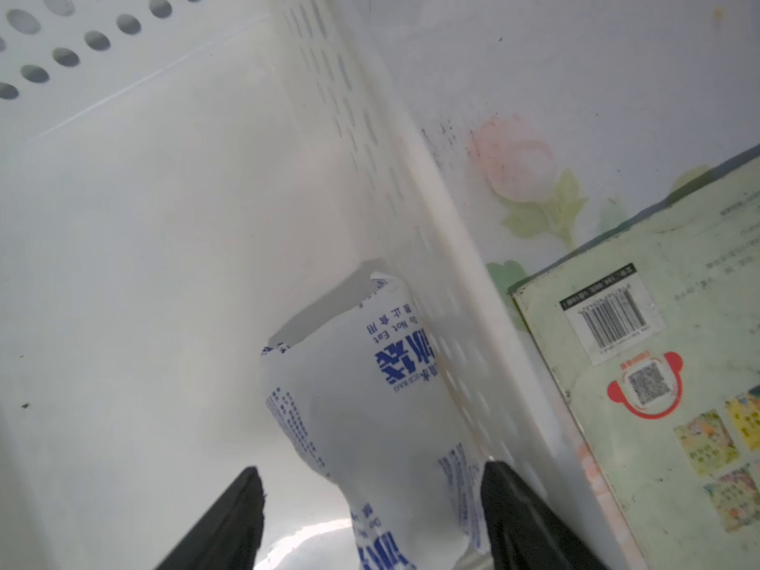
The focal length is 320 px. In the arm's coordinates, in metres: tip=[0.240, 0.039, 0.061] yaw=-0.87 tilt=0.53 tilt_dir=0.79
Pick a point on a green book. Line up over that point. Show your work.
Green book: at (698, 394)
Spot straight below the gripper: (374, 423)
Offset right in the image ~ 0.140 m
Offset up in the image ~ 0.014 m
Image right, in the arm's axes = (cos(yaw), sin(yaw)) = (cos(-0.87), sin(-0.87)) = (0.645, -0.764)
Image up, in the arm's axes = (-sin(yaw), cos(yaw)) = (0.764, 0.645)
Move = offset right * image right + offset up * image up = 0.140 * (0.645, -0.764) + 0.014 * (0.764, 0.645) = (0.101, -0.098) m
Target = tip + move = (0.240, 0.039) + (0.101, -0.098) = (0.341, -0.059) m
Length of the move = sqrt(0.101**2 + (-0.098)**2) = 0.141 m
Lined up before the move (within 0.02 m)? 0.141 >= 0.02, so no
